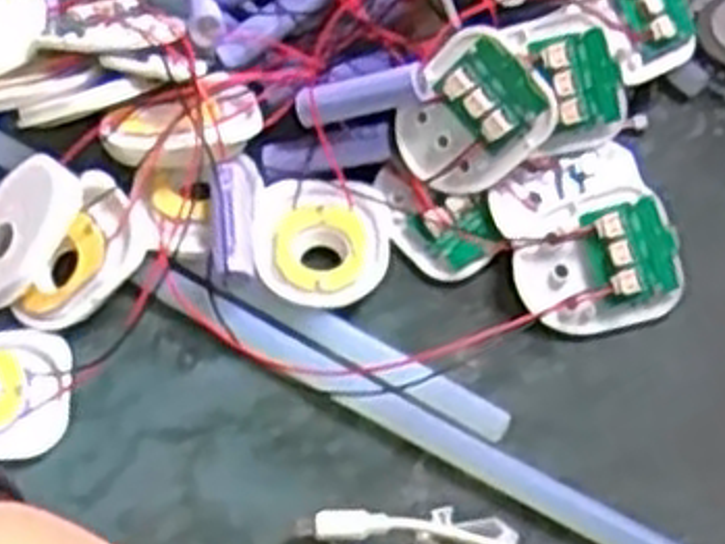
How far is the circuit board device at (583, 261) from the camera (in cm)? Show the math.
Opposite edges: (511, 266), (683, 266)
Physical span ≈ 6.1 cm
Span in pixels = 683 − 511 = 172 px
Focal length ≈ 1350 px
Distance = focal length × physical span / span in pixels = 1350 × 6.1 / 172 = 47.9 cm
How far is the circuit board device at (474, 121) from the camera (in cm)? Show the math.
Opposite edges: (412, 175), (529, 65)
Physical span ≈ 5.8 cm
Span in pixels = √((529 − 412)² + (175 − 65)²) = 161 px
Distance = focal length × physical span / span in pixels = 1350 × 5.8 / 161 = 48.6 cm
